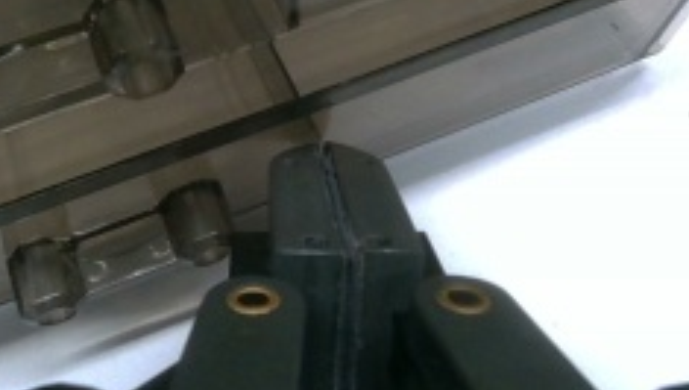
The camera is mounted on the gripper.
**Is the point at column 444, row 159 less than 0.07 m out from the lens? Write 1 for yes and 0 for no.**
0

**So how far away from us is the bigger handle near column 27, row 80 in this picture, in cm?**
7.1 cm

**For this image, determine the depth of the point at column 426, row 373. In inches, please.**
2.7 in

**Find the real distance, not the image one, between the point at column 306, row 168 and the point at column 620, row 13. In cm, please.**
5.5 cm

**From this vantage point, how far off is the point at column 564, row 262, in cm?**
12.4 cm

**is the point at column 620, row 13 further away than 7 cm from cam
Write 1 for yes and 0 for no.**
1

